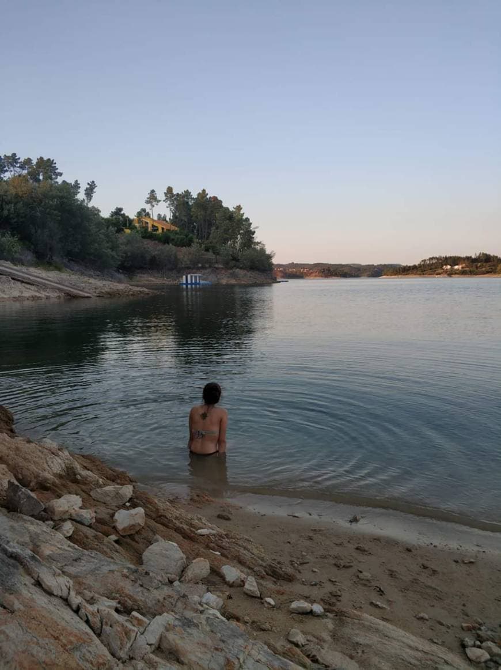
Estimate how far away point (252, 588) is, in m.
4.715
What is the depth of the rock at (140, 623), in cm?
359.2
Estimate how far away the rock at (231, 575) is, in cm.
493.0
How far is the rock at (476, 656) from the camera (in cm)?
418.4
